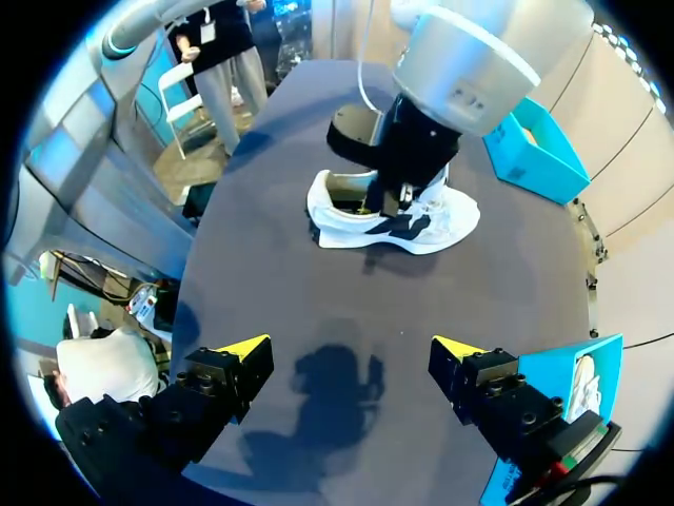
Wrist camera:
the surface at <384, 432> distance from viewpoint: 263 millimetres
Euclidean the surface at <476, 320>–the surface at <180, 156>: 2365 millimetres
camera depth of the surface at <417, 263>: 357 millimetres
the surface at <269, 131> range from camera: 456 millimetres
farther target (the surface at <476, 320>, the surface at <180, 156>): the surface at <180, 156>
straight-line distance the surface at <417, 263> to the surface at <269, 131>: 462 millimetres
